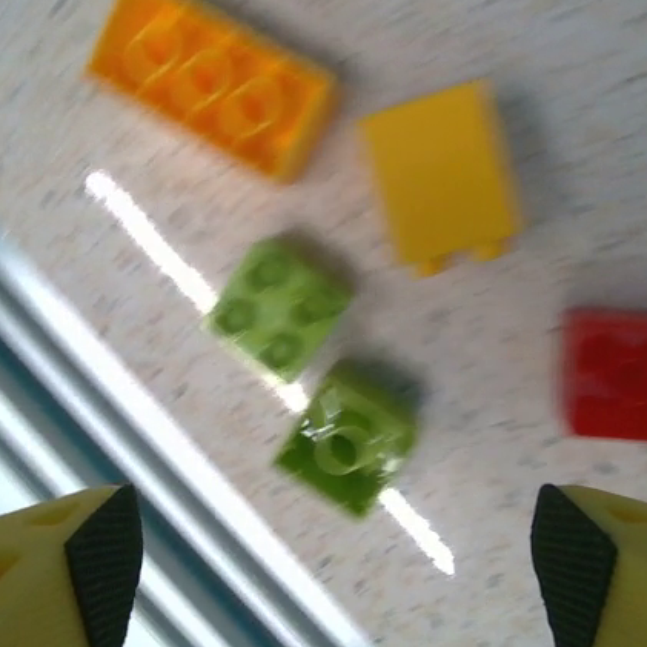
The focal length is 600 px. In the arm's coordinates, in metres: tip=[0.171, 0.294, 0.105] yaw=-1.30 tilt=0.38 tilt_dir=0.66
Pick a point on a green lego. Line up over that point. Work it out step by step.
Green lego: at (349, 435)
Going straight down, the gripper lands at: (379, 377)
Error right in the picture: about -0.008 m
Error up in the picture: about -0.013 m
Picture right, in the arm's axes = (cos(yaw), sin(yaw)) = (cos(-1.30), sin(-1.30)) = (0.267, -0.964)
Picture up, in the arm's axes = (-sin(yaw), cos(yaw)) = (0.964, 0.267)
Move = error right * picture right + error up * picture up = -0.008 * (0.267, -0.964) + (-0.013) * (0.964, 0.267) = (-0.015, 0.004) m
Goal = tip + move = (0.171, 0.294) + (-0.015, 0.004) = (0.156, 0.298) m
Distance to move = sqrt((-0.015)^2 + 0.004^2) = 0.016 m
Lined up to begin with (within 0.02 m)? 0.016 < 0.02, so yes
